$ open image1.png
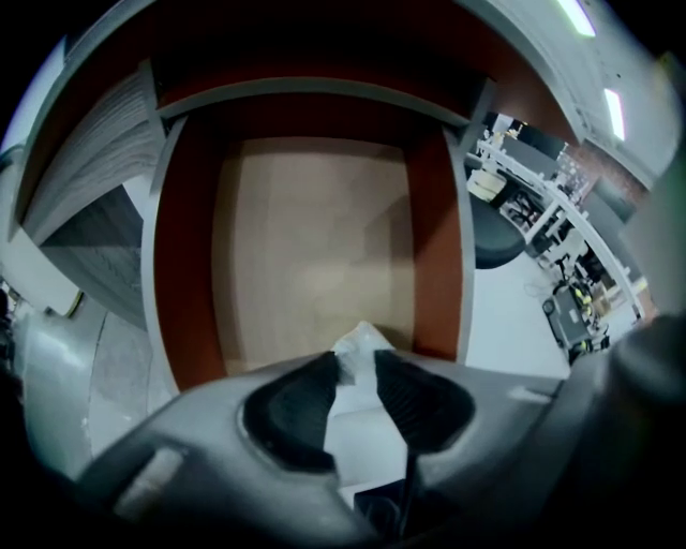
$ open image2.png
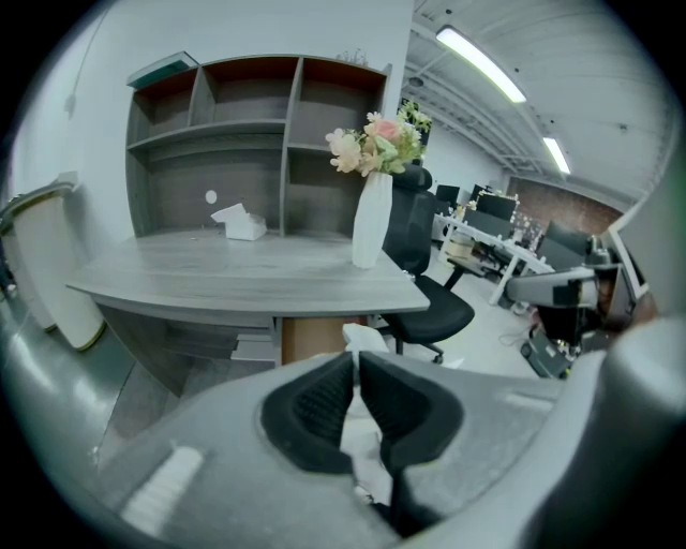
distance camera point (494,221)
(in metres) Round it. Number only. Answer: 1.56
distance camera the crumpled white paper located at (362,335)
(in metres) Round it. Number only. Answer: 0.12
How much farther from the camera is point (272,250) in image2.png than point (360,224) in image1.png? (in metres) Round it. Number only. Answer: 0.26
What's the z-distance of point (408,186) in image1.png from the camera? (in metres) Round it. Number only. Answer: 0.14
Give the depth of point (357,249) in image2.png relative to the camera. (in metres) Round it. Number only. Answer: 0.36
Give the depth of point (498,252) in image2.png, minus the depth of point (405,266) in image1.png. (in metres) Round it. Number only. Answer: 2.06
